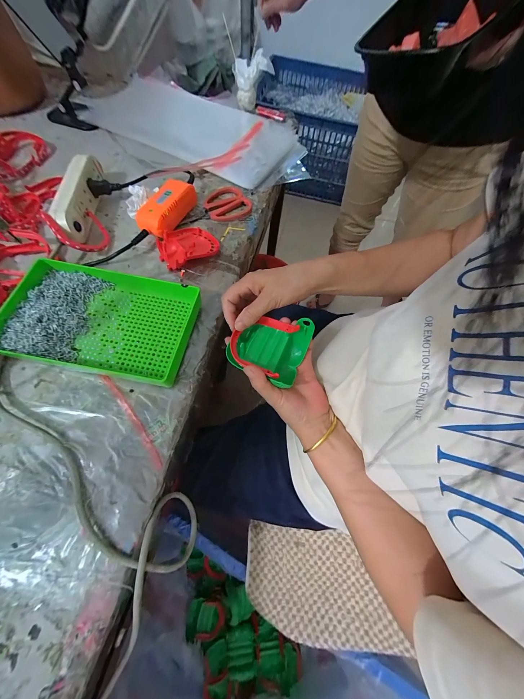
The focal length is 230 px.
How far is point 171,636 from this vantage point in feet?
2.077

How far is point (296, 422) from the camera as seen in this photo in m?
0.293

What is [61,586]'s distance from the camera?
0.231 m

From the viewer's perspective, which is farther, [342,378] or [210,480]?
[210,480]

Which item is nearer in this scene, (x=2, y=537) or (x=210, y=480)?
(x=2, y=537)

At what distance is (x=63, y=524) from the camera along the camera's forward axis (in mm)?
250

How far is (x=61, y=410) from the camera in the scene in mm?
295

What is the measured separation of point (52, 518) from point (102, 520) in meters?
0.051

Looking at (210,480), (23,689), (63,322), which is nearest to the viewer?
(23,689)

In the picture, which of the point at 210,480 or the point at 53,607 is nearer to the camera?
the point at 53,607

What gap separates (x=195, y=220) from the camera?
0.438 meters

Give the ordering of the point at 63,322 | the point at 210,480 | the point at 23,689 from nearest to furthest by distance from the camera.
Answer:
the point at 23,689 < the point at 63,322 < the point at 210,480

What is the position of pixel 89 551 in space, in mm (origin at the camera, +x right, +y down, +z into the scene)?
(-181, 212, 243)

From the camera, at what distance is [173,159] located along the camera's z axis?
0.526 metres

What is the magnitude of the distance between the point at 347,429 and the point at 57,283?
1.499 ft

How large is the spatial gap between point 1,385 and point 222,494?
346 mm

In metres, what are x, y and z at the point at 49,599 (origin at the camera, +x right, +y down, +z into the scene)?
(-0.209, 0.247, 0.228)

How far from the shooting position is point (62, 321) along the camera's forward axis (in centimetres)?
31.7

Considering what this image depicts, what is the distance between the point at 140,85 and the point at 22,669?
1.036 m

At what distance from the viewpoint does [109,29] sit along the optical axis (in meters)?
0.968

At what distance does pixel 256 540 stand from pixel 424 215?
866 millimetres

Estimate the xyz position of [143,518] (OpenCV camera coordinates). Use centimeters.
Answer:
(-13.5, 19.3, 26.4)

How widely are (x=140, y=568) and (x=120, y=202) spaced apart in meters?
0.574
